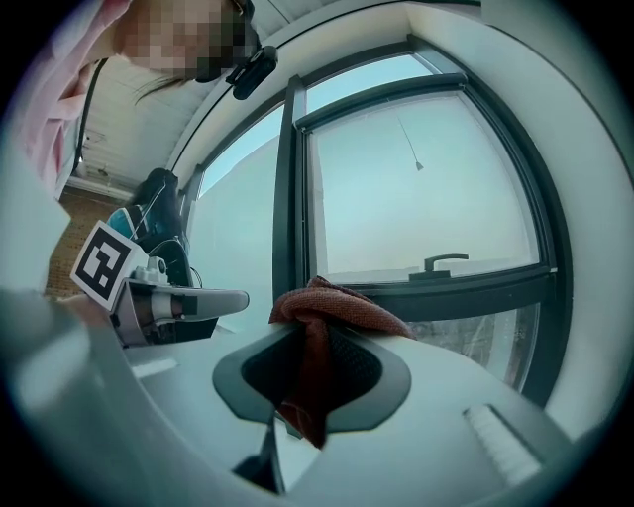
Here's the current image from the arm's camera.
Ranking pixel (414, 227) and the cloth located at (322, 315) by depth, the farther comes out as pixel (414, 227).
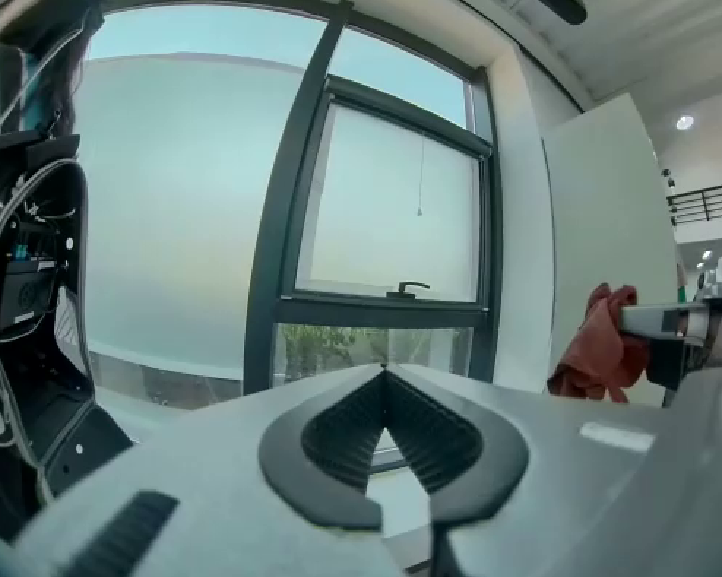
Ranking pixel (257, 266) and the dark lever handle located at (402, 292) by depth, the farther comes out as the dark lever handle located at (402, 292).
